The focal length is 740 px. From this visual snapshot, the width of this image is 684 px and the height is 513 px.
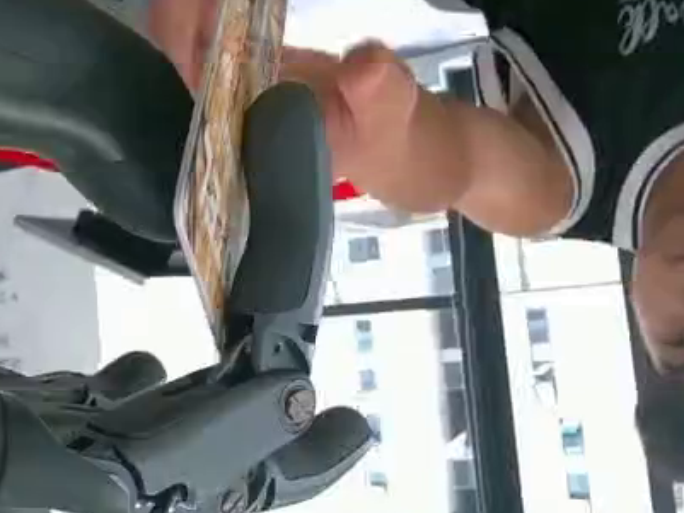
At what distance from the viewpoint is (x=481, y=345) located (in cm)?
334.8

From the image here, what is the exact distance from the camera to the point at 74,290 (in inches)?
129.94

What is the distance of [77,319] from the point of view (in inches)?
128.99

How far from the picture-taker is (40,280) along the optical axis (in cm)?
337.4
